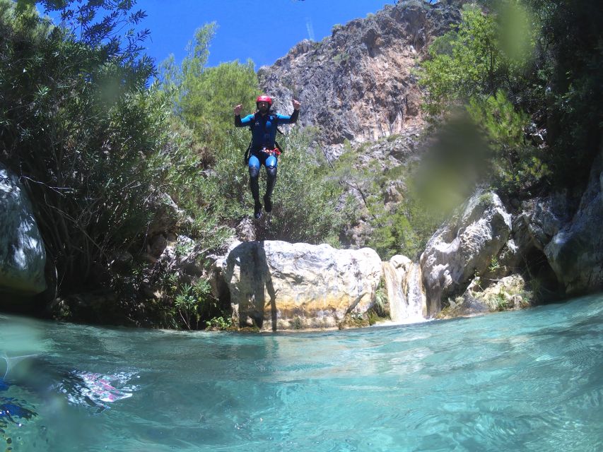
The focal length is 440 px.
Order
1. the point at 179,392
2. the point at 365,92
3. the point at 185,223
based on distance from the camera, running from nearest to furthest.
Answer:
1. the point at 179,392
2. the point at 185,223
3. the point at 365,92

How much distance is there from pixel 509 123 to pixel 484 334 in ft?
27.9

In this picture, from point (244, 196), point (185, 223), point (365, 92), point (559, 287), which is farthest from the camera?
point (365, 92)

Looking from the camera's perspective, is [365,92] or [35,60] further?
[365,92]

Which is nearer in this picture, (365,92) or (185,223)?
(185,223)

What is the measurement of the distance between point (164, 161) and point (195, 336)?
14.5 feet

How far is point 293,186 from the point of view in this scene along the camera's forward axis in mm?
16453

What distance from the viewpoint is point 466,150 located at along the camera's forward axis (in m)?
13.0

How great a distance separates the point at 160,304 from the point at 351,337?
5.38 metres

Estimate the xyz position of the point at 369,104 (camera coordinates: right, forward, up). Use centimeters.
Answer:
(982, 6372, 1764)

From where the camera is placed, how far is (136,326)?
385 inches

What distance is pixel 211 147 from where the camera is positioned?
1861cm

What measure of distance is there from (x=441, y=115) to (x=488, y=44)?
11.4 ft

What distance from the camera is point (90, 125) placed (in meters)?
8.98

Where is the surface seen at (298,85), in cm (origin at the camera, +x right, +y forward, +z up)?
(-45, 7062, 2250)

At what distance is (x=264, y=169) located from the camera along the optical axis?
15.8 metres

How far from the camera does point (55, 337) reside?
240 inches

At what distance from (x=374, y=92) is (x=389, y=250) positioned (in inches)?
1696

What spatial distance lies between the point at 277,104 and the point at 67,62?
168 ft

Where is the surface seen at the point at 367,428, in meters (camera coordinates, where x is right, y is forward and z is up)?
(0.44, 2.93, -1.35)

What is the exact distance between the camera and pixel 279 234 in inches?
649

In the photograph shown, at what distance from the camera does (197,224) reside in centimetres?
1152

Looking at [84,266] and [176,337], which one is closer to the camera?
[176,337]
